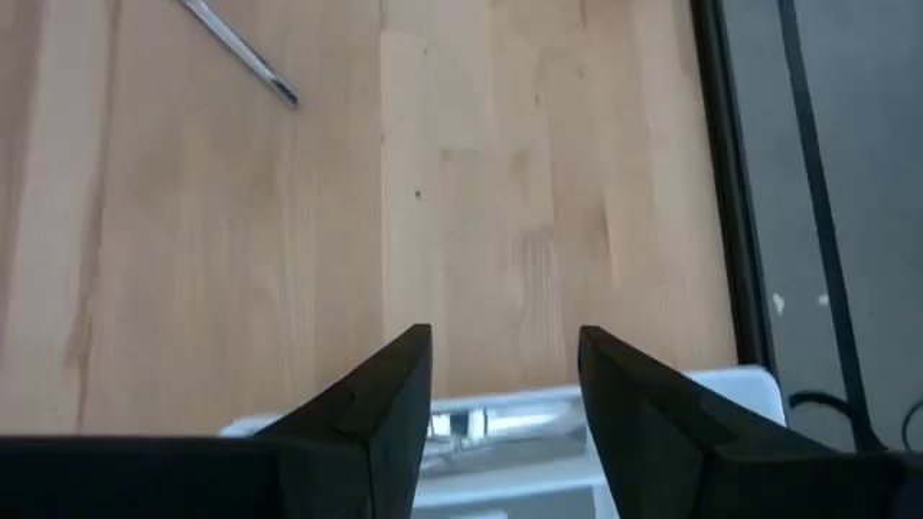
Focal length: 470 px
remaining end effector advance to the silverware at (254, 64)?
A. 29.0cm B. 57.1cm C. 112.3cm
A

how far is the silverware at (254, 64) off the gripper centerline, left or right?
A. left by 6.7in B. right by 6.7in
A

